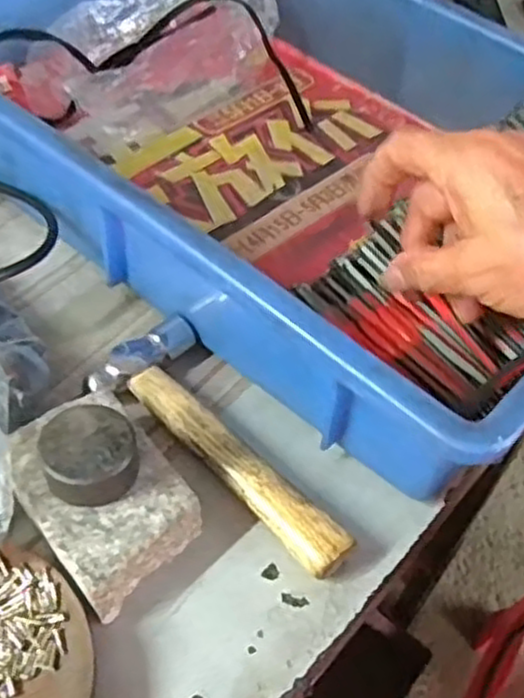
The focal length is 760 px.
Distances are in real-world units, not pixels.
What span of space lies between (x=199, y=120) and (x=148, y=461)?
0.30m

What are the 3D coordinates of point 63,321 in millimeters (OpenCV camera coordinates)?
(-106, -13, 409)

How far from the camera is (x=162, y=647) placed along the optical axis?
0.967 feet

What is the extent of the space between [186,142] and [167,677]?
34.9 cm

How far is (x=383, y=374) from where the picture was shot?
0.30 metres

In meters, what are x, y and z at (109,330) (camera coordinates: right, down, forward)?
(-0.080, -0.009, 0.405)

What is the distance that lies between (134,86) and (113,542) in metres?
0.34

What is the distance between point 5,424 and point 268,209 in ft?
0.74

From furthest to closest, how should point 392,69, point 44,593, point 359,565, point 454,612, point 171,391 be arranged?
point 454,612 → point 392,69 → point 171,391 → point 359,565 → point 44,593

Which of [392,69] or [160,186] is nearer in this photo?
[160,186]

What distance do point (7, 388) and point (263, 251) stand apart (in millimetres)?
180

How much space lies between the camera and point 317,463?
0.36 meters

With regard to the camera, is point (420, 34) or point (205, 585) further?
point (420, 34)

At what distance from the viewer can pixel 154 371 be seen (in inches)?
14.60

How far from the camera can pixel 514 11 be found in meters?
0.70

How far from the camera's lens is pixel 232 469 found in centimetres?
33.6

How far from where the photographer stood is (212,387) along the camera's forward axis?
386 millimetres

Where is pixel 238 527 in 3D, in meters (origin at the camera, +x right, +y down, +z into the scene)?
(-0.011, 0.080, 0.332)

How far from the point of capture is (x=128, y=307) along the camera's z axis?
1.359 feet

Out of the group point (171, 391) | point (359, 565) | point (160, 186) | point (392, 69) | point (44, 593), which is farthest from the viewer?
point (392, 69)

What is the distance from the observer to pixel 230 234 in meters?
0.47

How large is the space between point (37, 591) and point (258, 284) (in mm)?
154

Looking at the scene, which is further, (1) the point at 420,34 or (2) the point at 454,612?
(2) the point at 454,612
